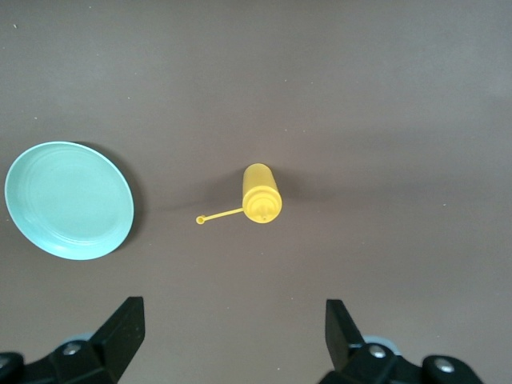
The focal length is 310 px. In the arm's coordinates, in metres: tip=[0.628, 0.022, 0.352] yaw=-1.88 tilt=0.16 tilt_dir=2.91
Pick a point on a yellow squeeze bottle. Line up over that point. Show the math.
Yellow squeeze bottle: pixel (262, 203)
Going straight down, the gripper lands at: (244, 191)
Offset right in the picture ≈ 0.020 m
Offset up in the picture ≈ -0.007 m
Picture right, in the arm's axes = (cos(yaw), sin(yaw)) = (cos(-1.88), sin(-1.88)) = (-0.304, -0.953)
Picture up, in the arm's axes = (-sin(yaw), cos(yaw)) = (0.953, -0.304)
Move = offset right × picture right + offset up × picture up = 0.020 × (-0.304, -0.953) + (-0.007) × (0.953, -0.304) = (-0.013, -0.017) m
New position = tip + move = (0.628, 0.022) + (-0.013, -0.017) = (0.615, 0.005) m
Length of the move = √((-0.013)² + (-0.017)²) = 0.021 m
Lined up before the move (within 0.02 m)? 0.021 ≥ 0.02, so no
